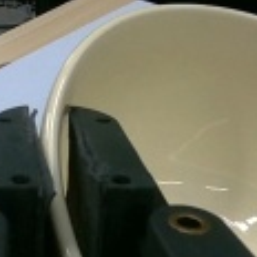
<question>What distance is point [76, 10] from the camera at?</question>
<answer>26.8in</answer>
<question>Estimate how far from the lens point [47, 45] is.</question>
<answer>21.8in</answer>
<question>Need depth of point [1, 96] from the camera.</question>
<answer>18.6in</answer>
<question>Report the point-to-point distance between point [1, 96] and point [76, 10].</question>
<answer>10.0in</answer>
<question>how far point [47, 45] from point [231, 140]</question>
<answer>16.9in</answer>
